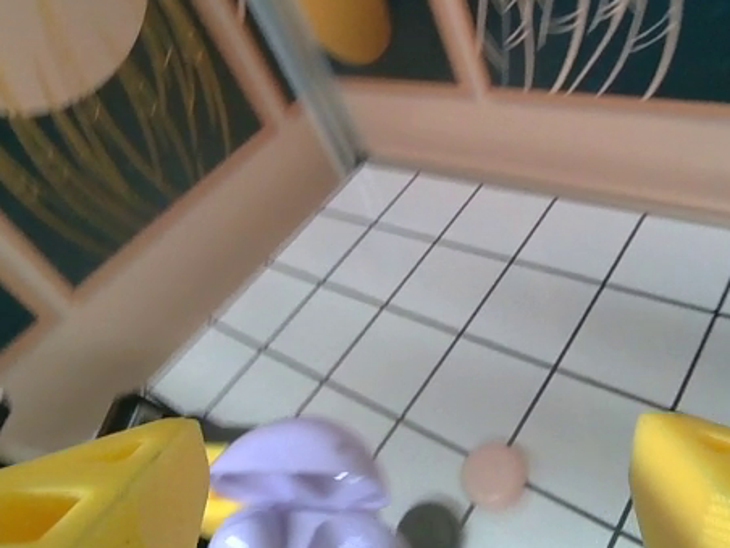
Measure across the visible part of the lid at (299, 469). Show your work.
Real size ≈ 2.3 cm
Edges: (299, 417), (299, 508)
Apparent size = 508 - 417 = 91 px
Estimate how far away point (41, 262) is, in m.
0.669
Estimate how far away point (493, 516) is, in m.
0.466
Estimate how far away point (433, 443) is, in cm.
53.0
